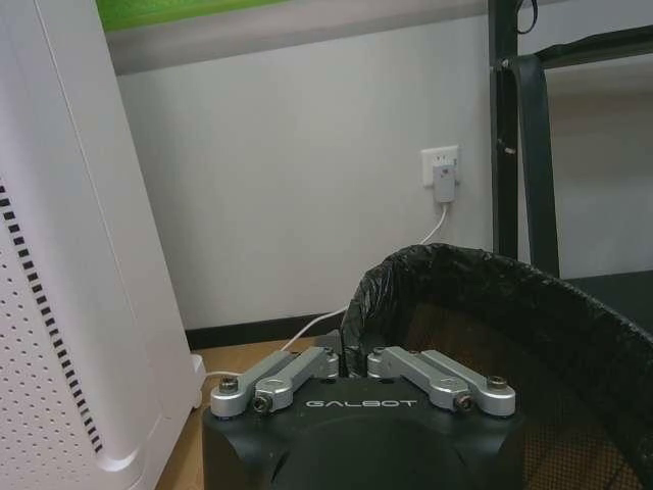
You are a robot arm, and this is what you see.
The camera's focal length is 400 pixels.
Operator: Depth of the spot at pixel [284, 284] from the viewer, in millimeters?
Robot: 1016 millimeters
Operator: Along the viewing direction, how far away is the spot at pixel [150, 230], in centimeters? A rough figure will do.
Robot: 68 centimeters
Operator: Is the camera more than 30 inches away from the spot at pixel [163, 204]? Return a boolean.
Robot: true
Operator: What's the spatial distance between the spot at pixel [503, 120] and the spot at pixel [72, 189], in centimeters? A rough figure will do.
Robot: 72 centimeters
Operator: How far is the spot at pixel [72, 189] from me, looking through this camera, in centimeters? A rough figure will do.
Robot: 48 centimeters
